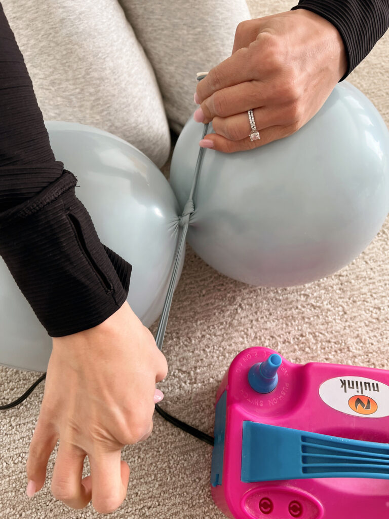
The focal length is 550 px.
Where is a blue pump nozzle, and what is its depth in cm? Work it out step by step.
Position in the image: (265, 374)
Edge pixels: (255, 390), (277, 354)
Size in the image = sqrt((277 - 255)**2 + (390 - 354)**2) = 42 px
Real size ~ 3.1 cm
Depth = focal length * real size / size in the image = 550 * 3.1 / 42 = 40.6 cm
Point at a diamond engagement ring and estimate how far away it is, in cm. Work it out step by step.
Position in the image: (253, 127)
Edge pixels: (250, 110), (256, 140)
Size in the image = sqrt((256 - 250)**2 + (140 - 110)**2) = 31 px
Real size ~ 2.1 cm
Depth = focal length * real size / size in the image = 550 * 2.1 / 31 = 37.3 cm
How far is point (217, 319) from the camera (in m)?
0.527
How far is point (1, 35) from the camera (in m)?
0.323
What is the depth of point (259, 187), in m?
0.378
